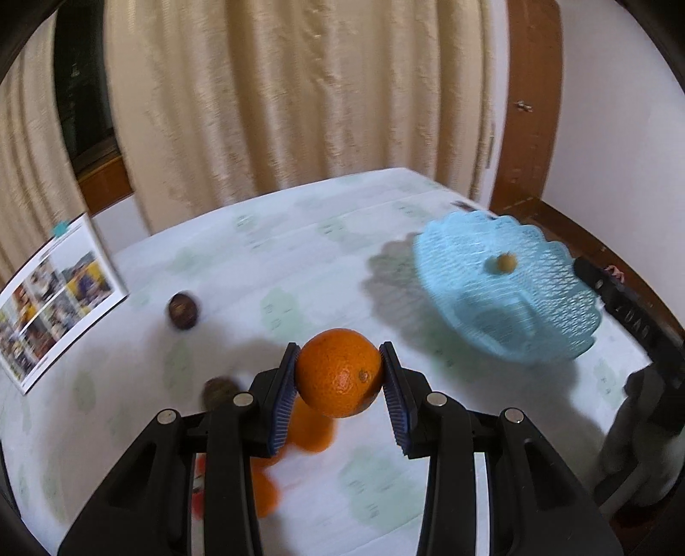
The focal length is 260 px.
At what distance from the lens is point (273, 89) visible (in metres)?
0.433

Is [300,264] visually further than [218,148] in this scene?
No

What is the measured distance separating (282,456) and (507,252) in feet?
1.075

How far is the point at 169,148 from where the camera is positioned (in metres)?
0.457

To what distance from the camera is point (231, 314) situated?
26.2 cm

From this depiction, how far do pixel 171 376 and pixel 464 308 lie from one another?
0.299 metres

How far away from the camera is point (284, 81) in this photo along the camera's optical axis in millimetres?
513

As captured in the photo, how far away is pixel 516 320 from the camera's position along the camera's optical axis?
0.746ft

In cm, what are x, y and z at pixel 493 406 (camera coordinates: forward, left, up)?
(17.1, -12.6, -10.2)

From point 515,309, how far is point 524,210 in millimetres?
2085

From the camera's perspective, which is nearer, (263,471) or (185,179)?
(263,471)

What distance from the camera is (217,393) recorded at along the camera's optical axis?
175mm

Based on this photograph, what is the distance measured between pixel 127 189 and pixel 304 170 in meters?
0.504

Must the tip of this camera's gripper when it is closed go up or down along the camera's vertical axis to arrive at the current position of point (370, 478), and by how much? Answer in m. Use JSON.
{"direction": "down", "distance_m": 0.101}

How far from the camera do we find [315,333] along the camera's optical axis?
24.1 cm

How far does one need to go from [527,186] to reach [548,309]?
1.911m

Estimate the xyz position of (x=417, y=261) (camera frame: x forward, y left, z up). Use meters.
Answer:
(0.226, -0.069, 0.019)

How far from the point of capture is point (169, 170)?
0.490 meters

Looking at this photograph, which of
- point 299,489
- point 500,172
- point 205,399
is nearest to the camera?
point 299,489

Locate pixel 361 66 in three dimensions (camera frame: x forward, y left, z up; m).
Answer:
(0.561, -0.060, 0.613)

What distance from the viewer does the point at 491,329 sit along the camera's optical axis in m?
0.224

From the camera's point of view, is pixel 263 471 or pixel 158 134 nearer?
pixel 263 471

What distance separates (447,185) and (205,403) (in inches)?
38.76

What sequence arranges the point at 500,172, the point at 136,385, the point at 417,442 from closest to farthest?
the point at 417,442
the point at 136,385
the point at 500,172

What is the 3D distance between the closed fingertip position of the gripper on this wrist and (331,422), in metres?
0.064

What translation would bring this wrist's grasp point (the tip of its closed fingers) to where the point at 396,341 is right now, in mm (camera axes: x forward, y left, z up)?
(97, -51, -19)

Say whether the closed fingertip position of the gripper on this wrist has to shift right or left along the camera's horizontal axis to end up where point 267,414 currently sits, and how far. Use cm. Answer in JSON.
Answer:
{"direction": "left", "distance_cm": 2.2}
